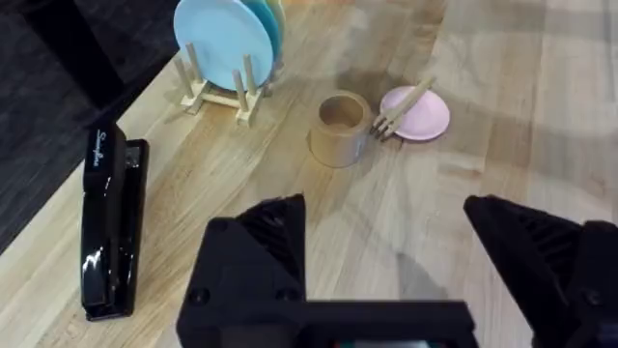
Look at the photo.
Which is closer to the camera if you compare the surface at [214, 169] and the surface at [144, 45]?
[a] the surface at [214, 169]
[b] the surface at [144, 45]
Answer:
a
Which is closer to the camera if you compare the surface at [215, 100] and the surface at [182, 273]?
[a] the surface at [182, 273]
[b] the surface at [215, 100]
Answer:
a
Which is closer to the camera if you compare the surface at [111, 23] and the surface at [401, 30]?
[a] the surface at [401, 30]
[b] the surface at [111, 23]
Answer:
a
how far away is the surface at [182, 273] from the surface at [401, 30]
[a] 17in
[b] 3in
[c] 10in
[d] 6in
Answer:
a
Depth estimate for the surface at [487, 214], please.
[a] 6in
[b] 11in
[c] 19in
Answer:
a
